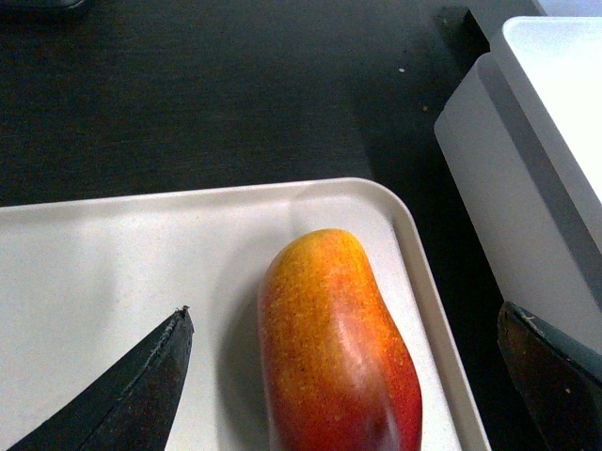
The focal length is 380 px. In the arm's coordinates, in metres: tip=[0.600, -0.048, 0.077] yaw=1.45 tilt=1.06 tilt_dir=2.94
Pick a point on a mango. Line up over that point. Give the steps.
Mango: at (334, 343)
Going straight down, the gripper lands at: (325, 346)
Error right in the image ≈ 0.003 m
Error up in the image ≈ 0.001 m
Image right, in the arm's axes = (cos(yaw), sin(yaw)) = (cos(1.45), sin(1.45)) = (0.121, 0.993)
Image up, in the arm's axes = (-sin(yaw), cos(yaw)) = (-0.993, 0.121)
Move = error right · image right + error up · image up = 0.003 · (0.121, 0.993) + 0.001 · (-0.993, 0.121) = (-0.001, 0.003) m
Target = tip + move = (0.600, -0.048) + (-0.001, 0.003) = (0.599, -0.045) m
Length of the move = √((-0.001)² + 0.003²) = 0.003 m
Already lined up (within 0.02 m)? 0.003 < 0.02, so yes
